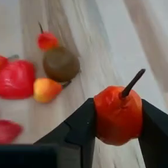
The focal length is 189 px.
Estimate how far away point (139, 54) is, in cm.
27.5
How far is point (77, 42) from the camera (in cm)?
29.1
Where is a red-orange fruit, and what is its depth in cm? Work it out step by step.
Pixel: (117, 113)
Endpoints: (95, 106), (142, 107)
Span in pixels = sqrt((142 - 95)^2 + (107 - 106)^2) = 47 px
Actual span: about 2.3 cm
Distance = focal length * actual span / span in pixels = 189 * 2.3 / 47 = 9.2 cm
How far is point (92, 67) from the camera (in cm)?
27.1
